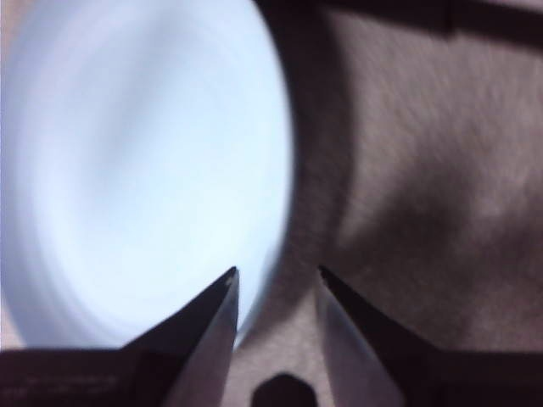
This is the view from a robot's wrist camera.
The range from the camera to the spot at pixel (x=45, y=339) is 20.3 cm.
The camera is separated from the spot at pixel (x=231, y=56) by 15.7 cm.
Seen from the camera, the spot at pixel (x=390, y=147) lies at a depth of 12.5 cm.
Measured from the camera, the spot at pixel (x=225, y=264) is 15.9 cm away.
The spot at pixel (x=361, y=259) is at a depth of 13.0 cm.
